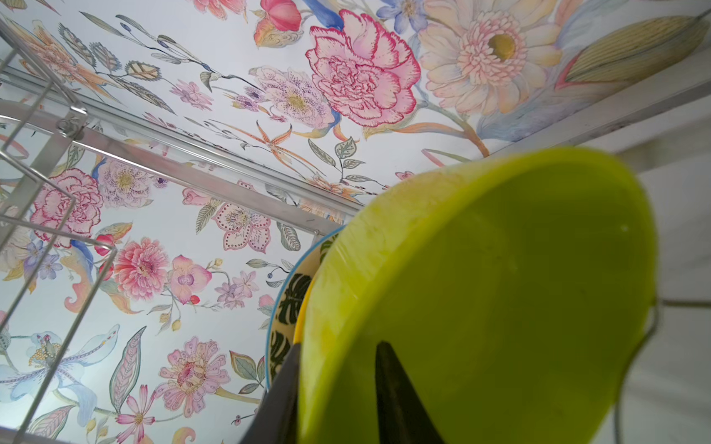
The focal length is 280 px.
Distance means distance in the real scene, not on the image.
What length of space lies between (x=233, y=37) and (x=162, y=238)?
21.12 inches

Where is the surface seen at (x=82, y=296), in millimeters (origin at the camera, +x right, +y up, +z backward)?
(-612, -155, -600)

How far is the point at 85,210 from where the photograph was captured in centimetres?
61.3

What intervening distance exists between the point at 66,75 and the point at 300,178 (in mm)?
535

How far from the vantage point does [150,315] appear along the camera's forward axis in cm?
63.1

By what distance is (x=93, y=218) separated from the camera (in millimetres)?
616

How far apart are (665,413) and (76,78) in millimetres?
898

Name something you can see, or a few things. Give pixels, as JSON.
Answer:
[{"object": "lime green bowl", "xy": [511, 285]}]

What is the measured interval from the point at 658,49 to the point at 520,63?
74 mm

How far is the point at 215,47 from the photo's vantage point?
1.041ft

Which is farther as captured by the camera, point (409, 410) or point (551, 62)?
point (551, 62)

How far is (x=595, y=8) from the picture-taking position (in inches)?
6.70

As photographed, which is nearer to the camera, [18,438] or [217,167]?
[18,438]

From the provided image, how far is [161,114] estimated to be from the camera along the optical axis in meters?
0.579

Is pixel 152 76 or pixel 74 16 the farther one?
pixel 152 76

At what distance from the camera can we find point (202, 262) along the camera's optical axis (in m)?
0.666

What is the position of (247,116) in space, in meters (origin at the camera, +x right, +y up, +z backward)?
(-0.190, 0.174, -0.464)

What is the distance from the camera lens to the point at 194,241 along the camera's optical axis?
66.6 centimetres
